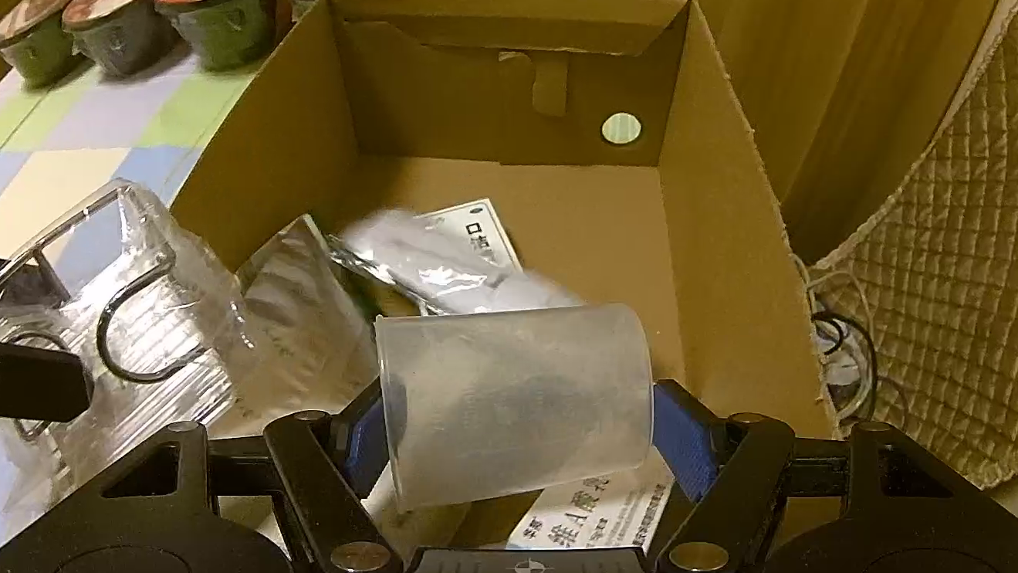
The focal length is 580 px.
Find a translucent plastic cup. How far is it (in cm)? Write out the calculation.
Location: (515, 398)
Endpoints: (509, 312), (528, 491)
Span in pixels = √((528 − 509)² + (491 − 312)²) = 180 px
Real span ≈ 4.6 cm
Distance from the camera = focal length × real span / span in pixels = 580 × 4.6 / 180 = 14.8 cm
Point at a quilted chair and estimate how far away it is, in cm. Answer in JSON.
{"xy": [1009, 220], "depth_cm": 45.6}
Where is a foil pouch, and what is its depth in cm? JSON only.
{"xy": [299, 289], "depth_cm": 22.7}
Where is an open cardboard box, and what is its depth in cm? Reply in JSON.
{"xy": [732, 181], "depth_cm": 22.8}
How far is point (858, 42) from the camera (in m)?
0.595
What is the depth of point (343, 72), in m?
0.336
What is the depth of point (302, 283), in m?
0.230
